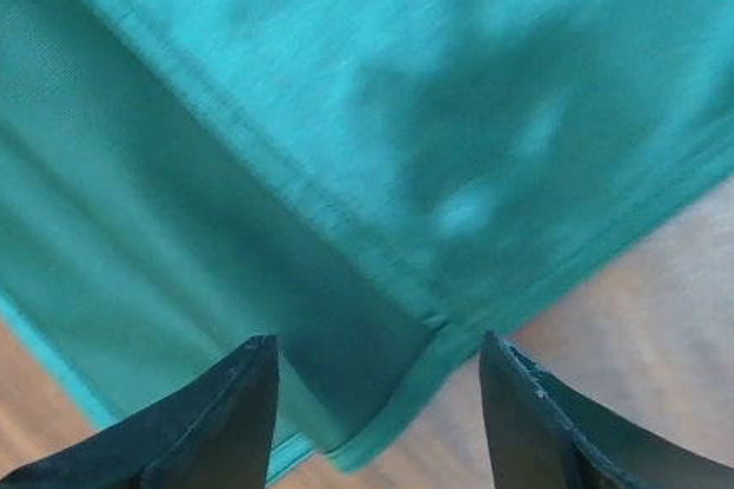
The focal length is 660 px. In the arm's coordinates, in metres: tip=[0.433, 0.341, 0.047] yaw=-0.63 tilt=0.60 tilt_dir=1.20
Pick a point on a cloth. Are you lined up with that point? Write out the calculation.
Cloth: pixel (346, 104)
Going straight down, the gripper lands at: (397, 301)
Error right in the image ≈ -0.014 m
Error up in the image ≈ 0.051 m
Image right, in the arm's axes = (cos(yaw), sin(yaw)) = (cos(-0.63), sin(-0.63)) = (0.808, -0.589)
Image up, in the arm's axes = (-sin(yaw), cos(yaw)) = (0.589, 0.808)
Move = error right * image right + error up * image up = -0.014 * (0.808, -0.589) + 0.051 * (0.589, 0.808) = (0.019, 0.049) m
New position = tip + move = (0.433, 0.341) + (0.019, 0.049) = (0.452, 0.390) m
Distance to move = sqrt(0.019^2 + 0.049^2) = 0.053 m
Lined up (within 0.02 m)? 0.053 >= 0.02, so no
